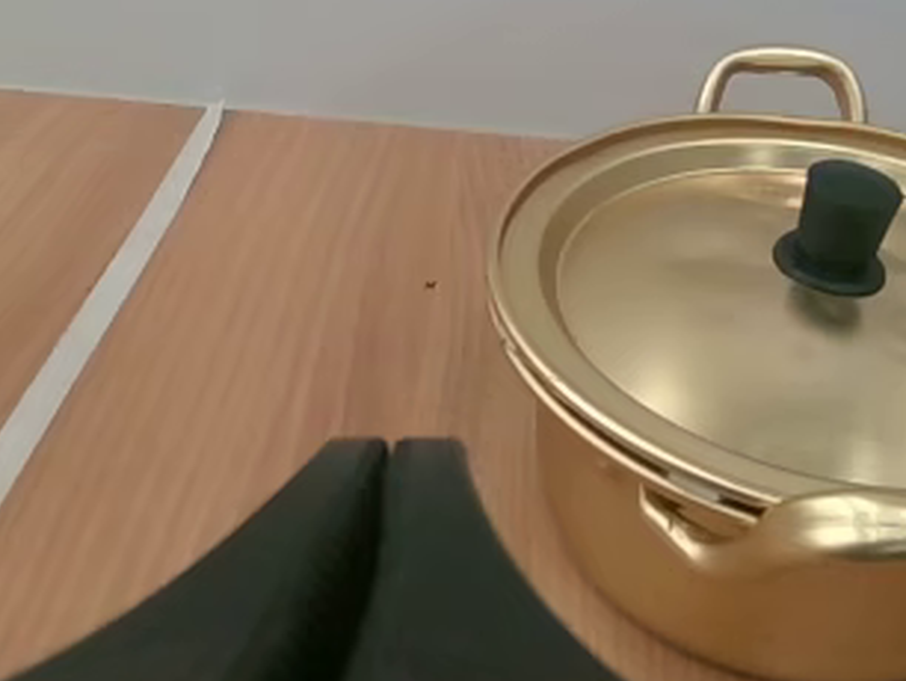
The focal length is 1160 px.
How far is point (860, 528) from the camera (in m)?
0.191
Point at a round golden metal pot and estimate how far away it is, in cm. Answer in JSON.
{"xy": [824, 492], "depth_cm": 20.3}
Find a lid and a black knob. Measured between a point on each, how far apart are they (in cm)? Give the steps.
Lid: at (901, 324), depth ≈ 26.7 cm
Black knob: at (830, 250), depth ≈ 27.1 cm
Gap in the image plane ≈ 2.3 cm
Depth gap = 27.1 − 26.7 = 0.4 cm
Straight-line distance = √(gap in the image plane² + depth gap²) = √(2.3² + 0.4²) = 2.3 cm
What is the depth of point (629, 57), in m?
0.477
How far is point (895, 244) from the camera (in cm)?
30.0
